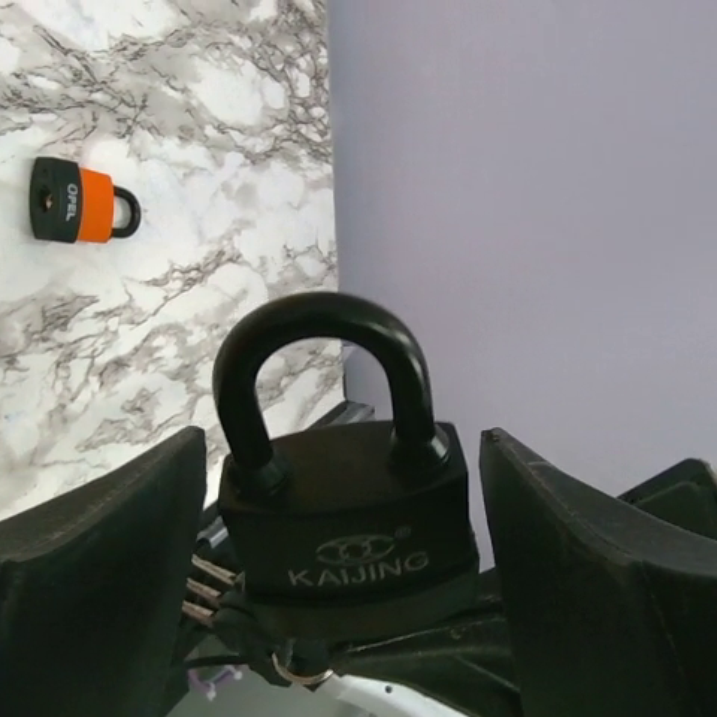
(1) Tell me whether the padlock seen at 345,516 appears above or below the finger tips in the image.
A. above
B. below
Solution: B
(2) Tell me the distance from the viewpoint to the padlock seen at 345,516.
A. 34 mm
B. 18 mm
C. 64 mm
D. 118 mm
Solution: D
